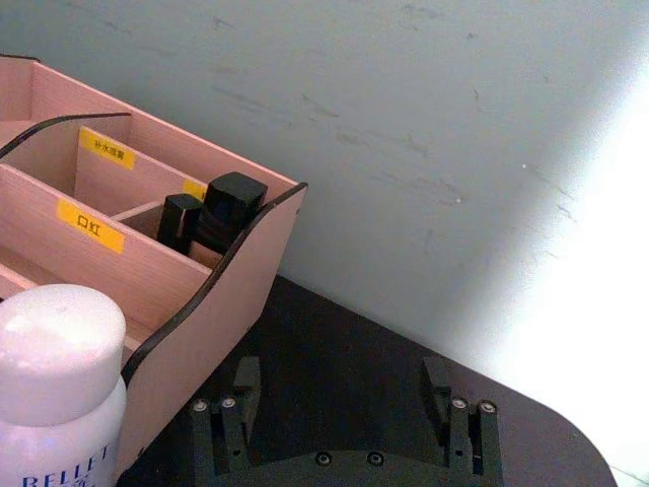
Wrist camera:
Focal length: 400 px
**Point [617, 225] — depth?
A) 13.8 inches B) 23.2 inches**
A

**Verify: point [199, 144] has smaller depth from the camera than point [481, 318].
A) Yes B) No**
A

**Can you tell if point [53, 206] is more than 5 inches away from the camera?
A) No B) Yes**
B

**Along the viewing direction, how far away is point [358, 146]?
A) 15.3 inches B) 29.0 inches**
A

